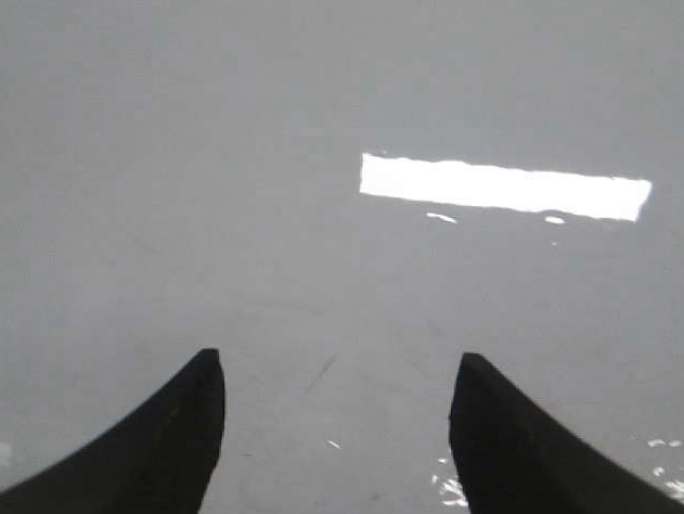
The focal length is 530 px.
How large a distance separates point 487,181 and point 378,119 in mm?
56

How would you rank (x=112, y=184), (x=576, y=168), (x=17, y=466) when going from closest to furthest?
1. (x=17, y=466)
2. (x=112, y=184)
3. (x=576, y=168)

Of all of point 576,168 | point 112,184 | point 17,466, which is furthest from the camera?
point 576,168

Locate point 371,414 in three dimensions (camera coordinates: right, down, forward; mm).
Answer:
(11, 60, 207)

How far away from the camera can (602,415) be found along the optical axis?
217 mm

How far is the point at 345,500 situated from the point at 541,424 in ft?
0.43

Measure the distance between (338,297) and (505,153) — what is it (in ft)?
0.33

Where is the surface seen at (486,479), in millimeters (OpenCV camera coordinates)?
(25, 39, 96)

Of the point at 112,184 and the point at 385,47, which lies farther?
the point at 385,47

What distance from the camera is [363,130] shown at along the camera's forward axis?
236 mm

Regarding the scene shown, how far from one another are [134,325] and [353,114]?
0.13m

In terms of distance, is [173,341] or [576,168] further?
[576,168]

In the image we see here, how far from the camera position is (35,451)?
19.2cm

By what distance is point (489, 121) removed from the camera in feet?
0.80

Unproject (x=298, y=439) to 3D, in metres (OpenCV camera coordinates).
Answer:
(-0.016, 0.068, 0.203)

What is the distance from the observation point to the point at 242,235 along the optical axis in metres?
0.22

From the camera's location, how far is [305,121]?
23.4 cm

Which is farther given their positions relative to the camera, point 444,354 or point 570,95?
point 570,95

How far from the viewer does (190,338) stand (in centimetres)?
20.6

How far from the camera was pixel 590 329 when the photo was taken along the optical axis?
0.739ft

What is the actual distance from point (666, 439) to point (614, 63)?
173mm

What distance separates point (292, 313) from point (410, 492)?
0.08 meters

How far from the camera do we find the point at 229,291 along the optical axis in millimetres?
212
